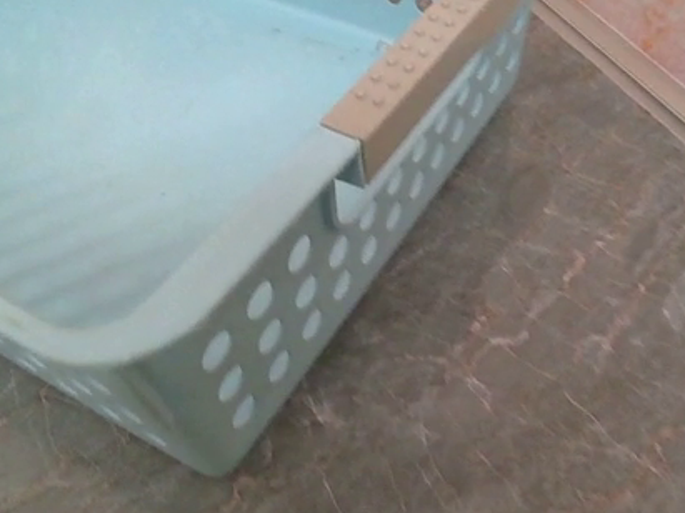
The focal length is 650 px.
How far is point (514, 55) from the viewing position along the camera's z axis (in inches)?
9.39

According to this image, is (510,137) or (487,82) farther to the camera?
(510,137)

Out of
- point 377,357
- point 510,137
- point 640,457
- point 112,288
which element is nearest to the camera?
point 640,457

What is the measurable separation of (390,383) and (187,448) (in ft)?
0.20

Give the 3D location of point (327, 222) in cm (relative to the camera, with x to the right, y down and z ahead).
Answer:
(-0.3, -0.8, 15.4)

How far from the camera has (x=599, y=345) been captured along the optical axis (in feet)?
0.63

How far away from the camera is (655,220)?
0.724 ft

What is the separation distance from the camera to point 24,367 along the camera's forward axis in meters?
0.20

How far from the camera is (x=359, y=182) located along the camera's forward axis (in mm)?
138

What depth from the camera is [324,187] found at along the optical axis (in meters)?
0.13

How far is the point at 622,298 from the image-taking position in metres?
0.20

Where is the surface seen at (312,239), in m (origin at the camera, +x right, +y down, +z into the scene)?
(-0.006, -0.004, 0.151)

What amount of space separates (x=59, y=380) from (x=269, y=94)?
0.477 feet

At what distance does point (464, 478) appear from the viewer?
17.0 centimetres

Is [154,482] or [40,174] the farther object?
[40,174]

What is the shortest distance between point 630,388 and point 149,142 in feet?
0.64

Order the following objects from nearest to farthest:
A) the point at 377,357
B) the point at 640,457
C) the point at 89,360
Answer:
the point at 89,360 < the point at 640,457 < the point at 377,357

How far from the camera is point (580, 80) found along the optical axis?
27.1 centimetres

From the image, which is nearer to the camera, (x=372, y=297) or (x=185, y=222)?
(x=372, y=297)

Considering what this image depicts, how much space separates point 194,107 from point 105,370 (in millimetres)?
184

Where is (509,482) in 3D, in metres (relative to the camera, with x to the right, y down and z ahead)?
(0.045, 0.061, 0.169)

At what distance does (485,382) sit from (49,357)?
0.399ft

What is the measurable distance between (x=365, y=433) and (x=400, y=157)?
7.7 cm
